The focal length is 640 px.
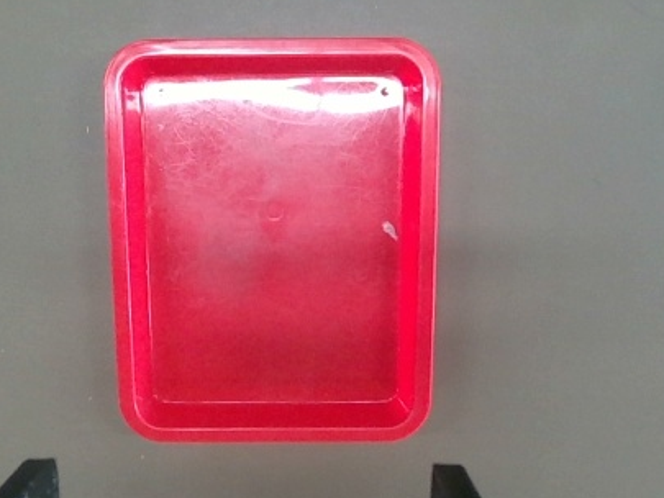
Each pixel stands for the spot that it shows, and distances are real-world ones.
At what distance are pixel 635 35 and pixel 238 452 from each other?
1.623 ft

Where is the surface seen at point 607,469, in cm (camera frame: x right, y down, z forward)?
(25.1, 20.2, 59.5)

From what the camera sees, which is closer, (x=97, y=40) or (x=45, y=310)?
(x=97, y=40)

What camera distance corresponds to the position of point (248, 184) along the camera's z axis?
53.5 centimetres

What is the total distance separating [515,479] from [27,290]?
472 millimetres

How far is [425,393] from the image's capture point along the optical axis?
0.546 metres

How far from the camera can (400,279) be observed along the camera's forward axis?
552 mm

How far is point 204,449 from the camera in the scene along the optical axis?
1.873 feet

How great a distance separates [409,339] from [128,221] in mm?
256

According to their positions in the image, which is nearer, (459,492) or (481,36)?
(459,492)

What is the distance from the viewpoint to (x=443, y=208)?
548mm

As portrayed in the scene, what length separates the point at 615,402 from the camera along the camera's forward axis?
0.585 meters

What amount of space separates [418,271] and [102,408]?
307 millimetres

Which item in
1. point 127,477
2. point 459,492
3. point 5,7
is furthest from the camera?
point 127,477

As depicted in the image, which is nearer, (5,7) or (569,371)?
(5,7)

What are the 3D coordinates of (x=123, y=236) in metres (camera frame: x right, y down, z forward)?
(-0.171, -0.010, 0.511)

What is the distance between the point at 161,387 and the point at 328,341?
155mm

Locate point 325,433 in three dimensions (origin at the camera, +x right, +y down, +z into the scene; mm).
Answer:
(-6, 158, 543)

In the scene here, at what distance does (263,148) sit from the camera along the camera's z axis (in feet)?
1.742

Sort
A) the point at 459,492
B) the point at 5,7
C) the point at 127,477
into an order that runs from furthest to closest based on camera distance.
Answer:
the point at 127,477 → the point at 5,7 → the point at 459,492

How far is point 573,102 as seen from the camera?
1.773 ft

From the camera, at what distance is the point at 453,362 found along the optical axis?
57.1 cm

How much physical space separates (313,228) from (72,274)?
8.41 inches
